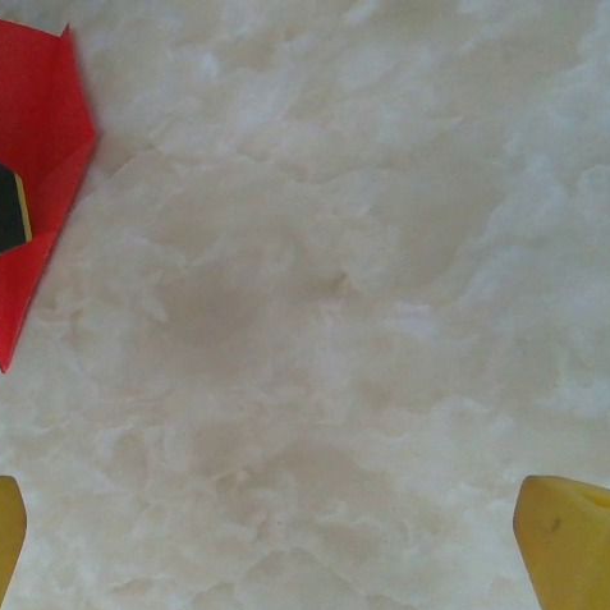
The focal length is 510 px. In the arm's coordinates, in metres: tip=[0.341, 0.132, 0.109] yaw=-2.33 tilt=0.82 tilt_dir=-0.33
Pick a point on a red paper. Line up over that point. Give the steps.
Red paper: pixel (1, 79)
Spot straight below the gripper: (382, 479)
Error right in the picture: about -0.177 m
Error up in the picture: about 0.201 m
Picture right, in the arm's axes = (cos(yaw), sin(yaw)) = (cos(-2.33), sin(-2.33)) = (-0.688, -0.725)
Picture up, in the arm's axes = (-sin(yaw), cos(yaw)) = (0.725, -0.688)
Move = error right * picture right + error up * picture up = -0.177 * (-0.688, -0.725) + 0.201 * (0.725, -0.688) = (0.268, -0.010) m
Target = tip + move = (0.341, 0.132) + (0.268, -0.010) = (0.609, 0.122) m
Length of the move = sqrt(0.268^2 + (-0.010)^2) = 0.268 m
Lined up to begin with (within 0.02 m)? 0.268 >= 0.02, so no
